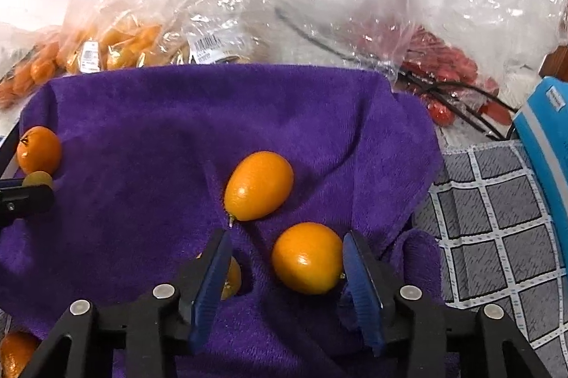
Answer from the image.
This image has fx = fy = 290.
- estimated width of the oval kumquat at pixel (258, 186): 4.1 cm.
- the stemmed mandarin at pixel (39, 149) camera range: 16.3 cm.
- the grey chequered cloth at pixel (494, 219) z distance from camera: 15.1 cm.
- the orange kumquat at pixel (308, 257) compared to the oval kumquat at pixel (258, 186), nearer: The orange kumquat.
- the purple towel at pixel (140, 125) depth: 21.2 cm.
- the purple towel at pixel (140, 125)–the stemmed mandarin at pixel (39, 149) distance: 9.0 cm.
